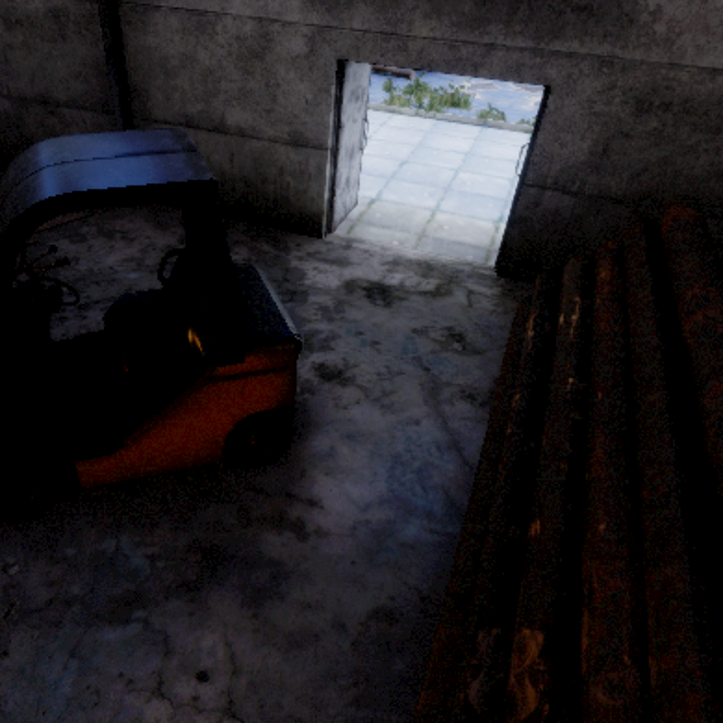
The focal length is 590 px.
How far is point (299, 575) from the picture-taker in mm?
4063

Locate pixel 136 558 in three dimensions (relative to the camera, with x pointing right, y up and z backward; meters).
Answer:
(-1.63, -1.42, -3.99)

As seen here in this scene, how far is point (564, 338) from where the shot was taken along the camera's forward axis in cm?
533

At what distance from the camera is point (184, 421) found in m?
4.21

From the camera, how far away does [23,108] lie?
8651 millimetres

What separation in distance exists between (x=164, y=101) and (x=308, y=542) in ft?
21.2

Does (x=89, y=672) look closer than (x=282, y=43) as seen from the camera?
Yes

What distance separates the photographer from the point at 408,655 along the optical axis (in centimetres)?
370

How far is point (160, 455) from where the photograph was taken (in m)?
4.29

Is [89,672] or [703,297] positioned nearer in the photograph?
[89,672]

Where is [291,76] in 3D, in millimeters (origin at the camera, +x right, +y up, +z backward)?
(-887, 3367, -7390)

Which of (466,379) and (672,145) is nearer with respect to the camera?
(466,379)

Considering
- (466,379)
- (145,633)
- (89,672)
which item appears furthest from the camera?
(466,379)

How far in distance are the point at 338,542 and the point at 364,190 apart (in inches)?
287

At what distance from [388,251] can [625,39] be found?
3.34 meters

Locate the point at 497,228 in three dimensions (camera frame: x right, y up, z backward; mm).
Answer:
(1986, 1949, -9490)

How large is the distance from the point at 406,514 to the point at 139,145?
128 inches

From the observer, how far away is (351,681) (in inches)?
138

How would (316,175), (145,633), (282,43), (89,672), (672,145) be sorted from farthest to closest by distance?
(316,175), (282,43), (672,145), (145,633), (89,672)

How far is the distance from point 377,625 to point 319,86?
615 centimetres

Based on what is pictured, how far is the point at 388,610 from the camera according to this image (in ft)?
12.9

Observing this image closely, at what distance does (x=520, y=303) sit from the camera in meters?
7.03

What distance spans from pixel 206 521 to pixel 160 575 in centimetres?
55
